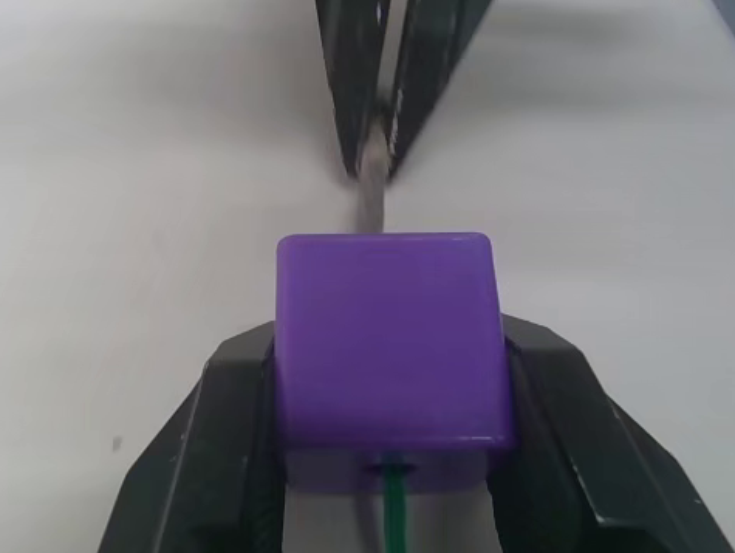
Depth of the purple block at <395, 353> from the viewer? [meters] Somewhere near 0.076 m.
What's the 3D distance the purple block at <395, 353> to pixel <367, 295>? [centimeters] About 0.9 cm, straight-line.
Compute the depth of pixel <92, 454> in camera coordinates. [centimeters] 9.1 cm.
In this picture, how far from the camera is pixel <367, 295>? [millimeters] 80 mm, roughly.
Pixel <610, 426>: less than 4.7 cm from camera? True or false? False.
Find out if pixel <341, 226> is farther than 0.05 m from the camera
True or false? True.
